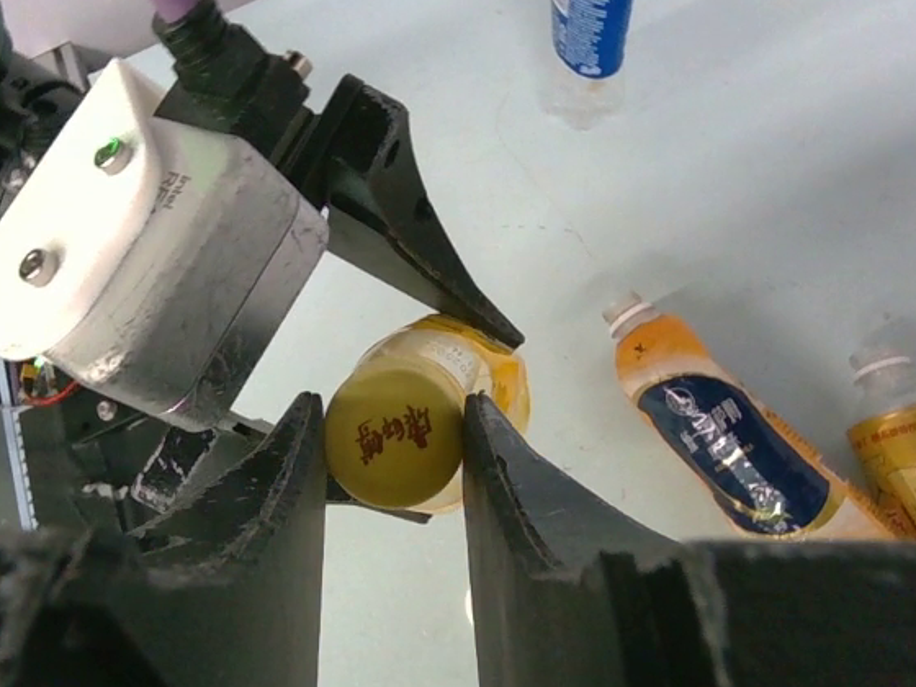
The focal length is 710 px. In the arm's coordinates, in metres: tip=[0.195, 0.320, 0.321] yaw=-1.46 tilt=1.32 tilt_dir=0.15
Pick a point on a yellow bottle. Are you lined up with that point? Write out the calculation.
Yellow bottle: at (391, 388)
Where the gripper would land if lowered straight down: (396, 407)
Error right in the image ≈ 0.003 m
Error up in the image ≈ -0.001 m
Image right, in the arm's axes = (cos(yaw), sin(yaw)) = (cos(-1.46), sin(-1.46)) = (0.111, -0.994)
Image up, in the arm's axes = (-sin(yaw), cos(yaw)) = (0.994, 0.111)
Move = error right · image right + error up · image up = 0.003 · (0.111, -0.994) + (-0.001) · (0.994, 0.111) = (-0.001, -0.003) m
Target = tip + move = (0.195, 0.320) + (-0.001, -0.003) = (0.194, 0.317) m
Length of the move = √((-0.001)² + (-0.003)²) = 0.003 m
Lined up (within 0.02 m)? 0.003 < 0.02, so yes
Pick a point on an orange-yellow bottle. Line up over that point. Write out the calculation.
Orange-yellow bottle: at (782, 498)
Where the gripper would land if lowered straight down: (396, 407)
Error right in the image ≈ 0.164 m
Error up in the image ≈ 0.024 m (measured in the arm's xy plane; from this camera angle, the point appears below the landing spot)
Image right, in the arm's axes = (cos(yaw), sin(yaw)) = (cos(-1.46), sin(-1.46)) = (0.111, -0.994)
Image up, in the arm's axes = (-sin(yaw), cos(yaw)) = (0.994, 0.111)
Move = error right · image right + error up · image up = 0.164 · (0.111, -0.994) + 0.024 · (0.994, 0.111) = (0.042, -0.160) m
Target = tip + move = (0.195, 0.320) + (0.042, -0.160) = (0.237, 0.160) m
Length of the move = √(0.042² + (-0.160)²) = 0.165 m
Lined up before moving (within 0.02 m)? 0.165 ≥ 0.02, so no
